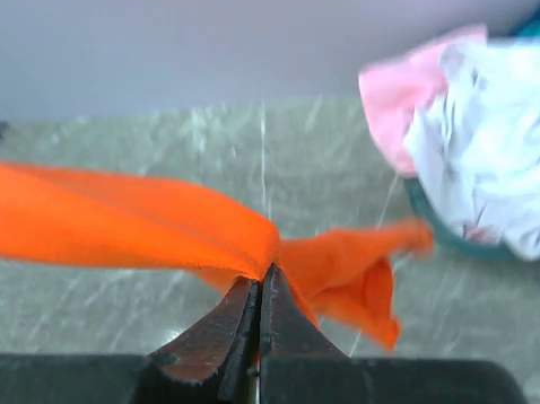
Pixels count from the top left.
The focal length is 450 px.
Operator: How far from the camera would you say point (464,44) is?
Robot: Point (464,44) sits about 480mm away.
Operator: How far is point (426,23) from me, looking through this camera?
Robot: Its depth is about 528mm.
Operator: I need the actual distance from point (272,69) to point (142,94), not the on-screen one.
Robot: About 236mm, straight-line.
Operator: distance from camera to point (368,203)?
Robot: Somewhere near 573mm.
